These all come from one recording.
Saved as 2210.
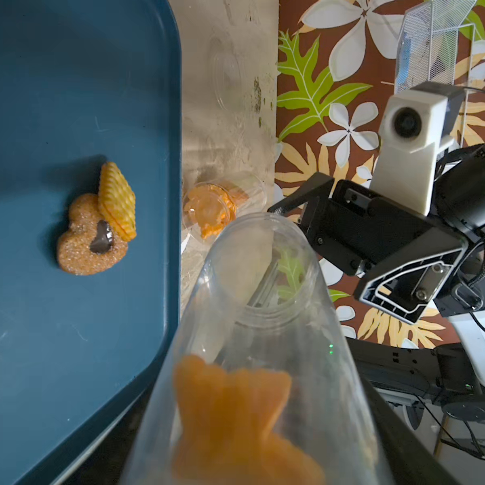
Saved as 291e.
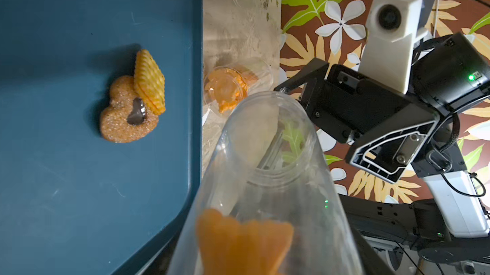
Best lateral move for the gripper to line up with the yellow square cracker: left.
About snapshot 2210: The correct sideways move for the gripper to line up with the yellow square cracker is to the left.
